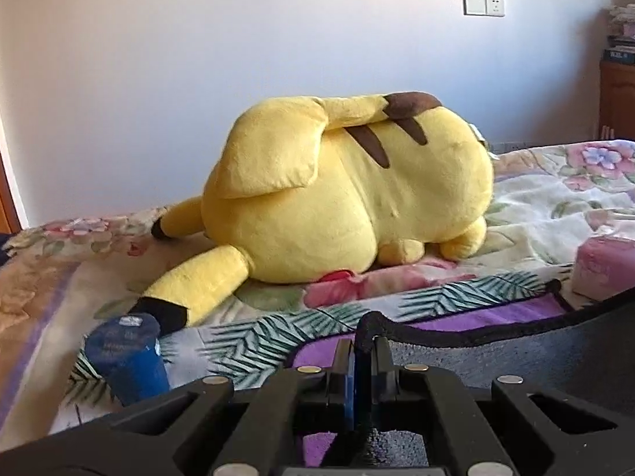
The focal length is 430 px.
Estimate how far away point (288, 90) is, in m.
1.429
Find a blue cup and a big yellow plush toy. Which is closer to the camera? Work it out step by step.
Blue cup: at (128, 360), depth ≈ 28.7 cm
Big yellow plush toy: at (350, 189), depth ≈ 52.1 cm
Depths: 28.7 < 52.1
Closer to the camera: blue cup
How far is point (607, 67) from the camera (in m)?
1.546
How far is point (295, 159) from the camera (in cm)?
47.1
